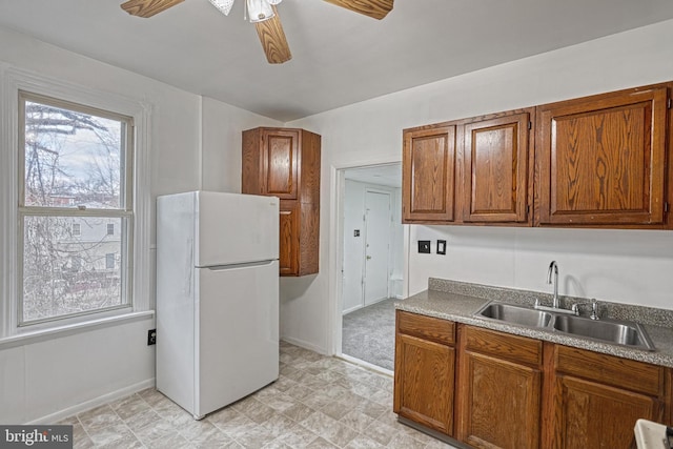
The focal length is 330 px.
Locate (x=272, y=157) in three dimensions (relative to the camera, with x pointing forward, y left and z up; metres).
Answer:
(3.22, 0.62, 0.66)

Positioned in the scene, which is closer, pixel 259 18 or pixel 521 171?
pixel 259 18

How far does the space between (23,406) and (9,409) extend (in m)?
0.06

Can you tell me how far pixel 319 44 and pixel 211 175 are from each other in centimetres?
164

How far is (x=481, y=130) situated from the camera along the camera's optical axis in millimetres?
2143

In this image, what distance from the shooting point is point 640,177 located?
5.45 ft

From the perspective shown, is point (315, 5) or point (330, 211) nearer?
point (315, 5)

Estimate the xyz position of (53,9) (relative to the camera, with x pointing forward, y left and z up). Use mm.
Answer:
(1800, 1549, 1173)

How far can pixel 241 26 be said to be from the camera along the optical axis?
6.31 ft

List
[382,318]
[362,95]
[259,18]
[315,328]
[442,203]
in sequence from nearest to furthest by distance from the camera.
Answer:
[259,18]
[442,203]
[362,95]
[315,328]
[382,318]

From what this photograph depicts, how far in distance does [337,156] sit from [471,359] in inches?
86.2

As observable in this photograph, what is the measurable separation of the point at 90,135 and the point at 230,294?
5.15ft

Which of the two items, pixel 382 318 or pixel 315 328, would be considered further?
pixel 382 318

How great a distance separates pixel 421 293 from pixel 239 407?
1.61 meters

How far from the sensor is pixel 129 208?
8.57 feet

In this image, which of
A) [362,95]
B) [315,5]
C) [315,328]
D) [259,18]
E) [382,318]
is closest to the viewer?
[259,18]

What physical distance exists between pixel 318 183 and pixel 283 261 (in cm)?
88

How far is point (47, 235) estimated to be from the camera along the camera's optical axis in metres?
2.24

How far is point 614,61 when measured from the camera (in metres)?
1.98

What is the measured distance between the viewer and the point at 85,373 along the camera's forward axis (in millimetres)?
2355

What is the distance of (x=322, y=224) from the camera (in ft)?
11.3

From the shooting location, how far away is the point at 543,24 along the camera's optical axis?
1.88m

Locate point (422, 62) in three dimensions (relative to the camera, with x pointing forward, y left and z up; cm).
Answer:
(234, -61, 115)
